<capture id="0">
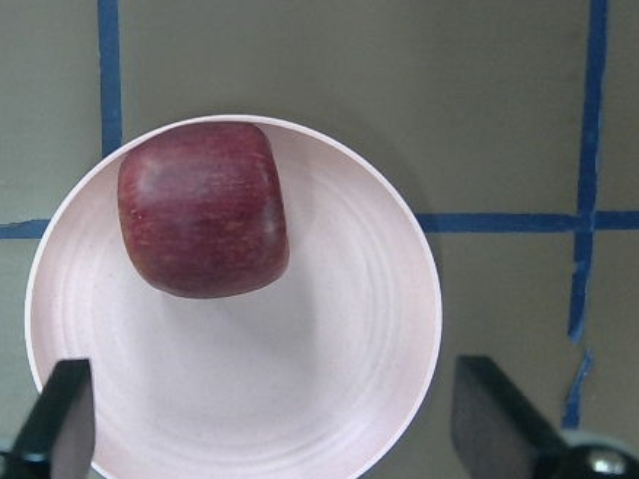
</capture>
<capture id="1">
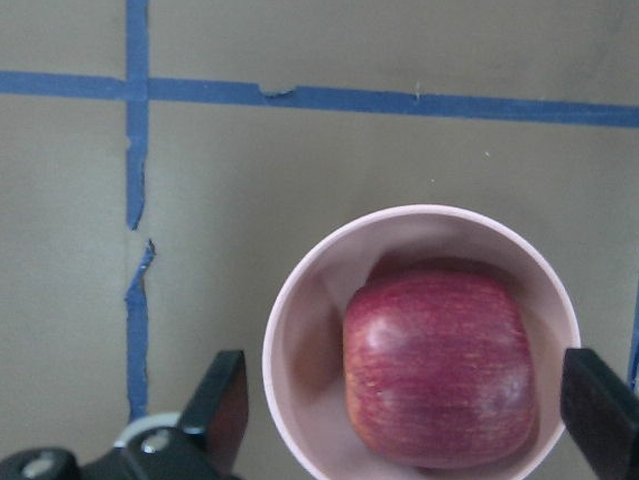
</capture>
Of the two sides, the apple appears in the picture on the right.
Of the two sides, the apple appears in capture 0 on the left.
